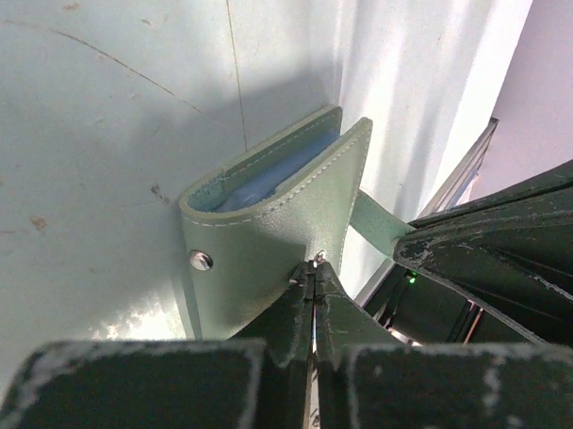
camera to the card holder at x=267, y=238 distance pls
Answer in a sentence.
From where the picture was taken, the card holder at x=267, y=238 is about 4.4 inches away.
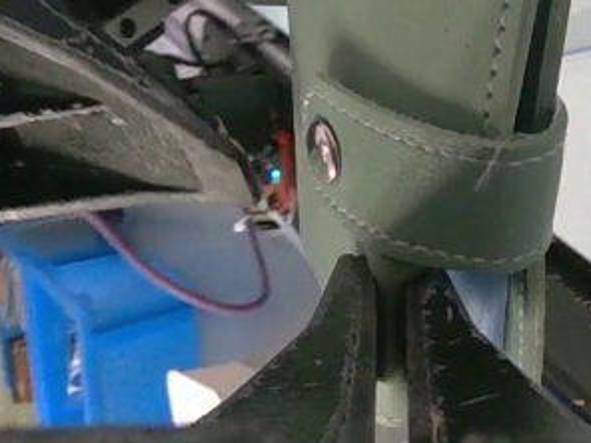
camera to the spot at x=494, y=130 distance pls
Answer in a sentence.
From where the picture was taken, the spot at x=494, y=130 is about 4.5 inches away.
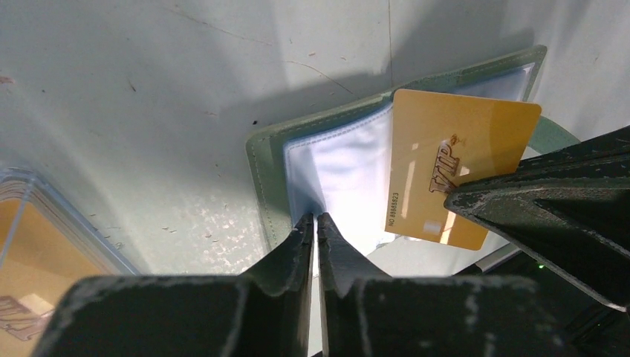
camera to the card holder at x=334, y=161 distance pls
Answer in a sentence.
From where the picture was taken, the card holder at x=334, y=161 is about 5.4 inches away.
